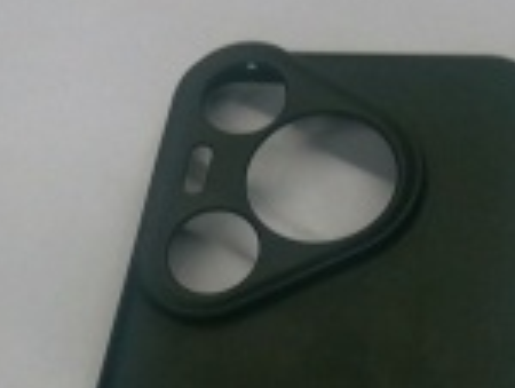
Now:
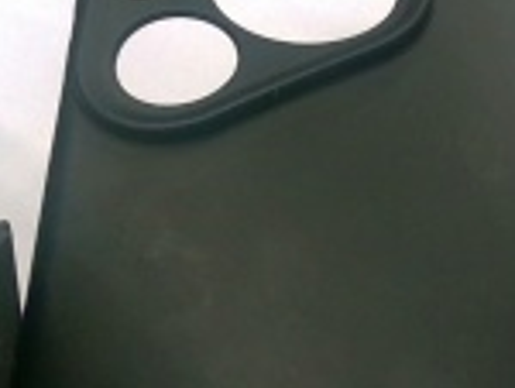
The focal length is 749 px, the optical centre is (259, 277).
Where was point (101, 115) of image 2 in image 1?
moved
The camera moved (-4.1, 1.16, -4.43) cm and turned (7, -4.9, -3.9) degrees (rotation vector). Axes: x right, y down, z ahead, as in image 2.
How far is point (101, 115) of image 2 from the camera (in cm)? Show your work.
Match in image 1: it moved, so can't triangulate
Depth ≈ 9.7 cm
